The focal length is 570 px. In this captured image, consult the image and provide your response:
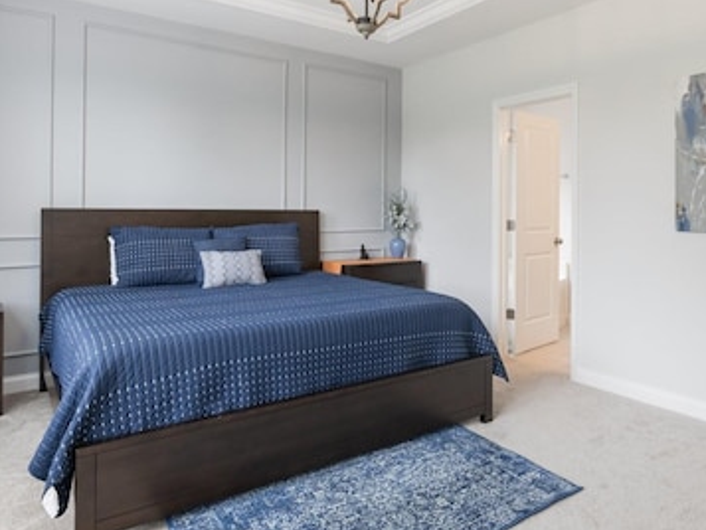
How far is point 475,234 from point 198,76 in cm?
249

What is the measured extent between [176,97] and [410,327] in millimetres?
2650

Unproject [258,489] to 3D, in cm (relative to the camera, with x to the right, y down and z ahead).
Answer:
(-38, 92, 254)

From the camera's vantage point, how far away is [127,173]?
422 centimetres

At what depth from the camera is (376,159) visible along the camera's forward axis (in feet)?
17.4

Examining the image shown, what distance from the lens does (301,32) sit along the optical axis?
4355 millimetres

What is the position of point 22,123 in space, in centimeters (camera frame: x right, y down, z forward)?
(-209, -93, 387)

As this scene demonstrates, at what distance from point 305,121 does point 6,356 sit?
2.68 metres

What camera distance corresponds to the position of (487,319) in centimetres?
455

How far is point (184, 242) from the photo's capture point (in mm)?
4042

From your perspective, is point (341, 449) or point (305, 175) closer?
point (341, 449)

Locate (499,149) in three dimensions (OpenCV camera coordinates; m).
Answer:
(1.17, -0.92, 4.31)

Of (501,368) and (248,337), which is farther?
(501,368)

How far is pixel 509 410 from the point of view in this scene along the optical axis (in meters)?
3.34

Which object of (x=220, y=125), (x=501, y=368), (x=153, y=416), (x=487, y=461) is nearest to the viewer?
(x=153, y=416)

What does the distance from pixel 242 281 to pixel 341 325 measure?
1383mm

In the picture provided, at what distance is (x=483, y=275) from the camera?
455 cm

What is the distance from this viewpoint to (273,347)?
249 centimetres

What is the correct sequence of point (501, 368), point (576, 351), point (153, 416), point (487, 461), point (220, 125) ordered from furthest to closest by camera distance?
point (220, 125)
point (576, 351)
point (501, 368)
point (487, 461)
point (153, 416)

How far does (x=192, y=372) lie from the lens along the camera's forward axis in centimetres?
231

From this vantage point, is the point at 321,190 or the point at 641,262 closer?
the point at 641,262

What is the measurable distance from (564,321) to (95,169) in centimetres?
428

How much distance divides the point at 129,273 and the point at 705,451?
11.3 ft
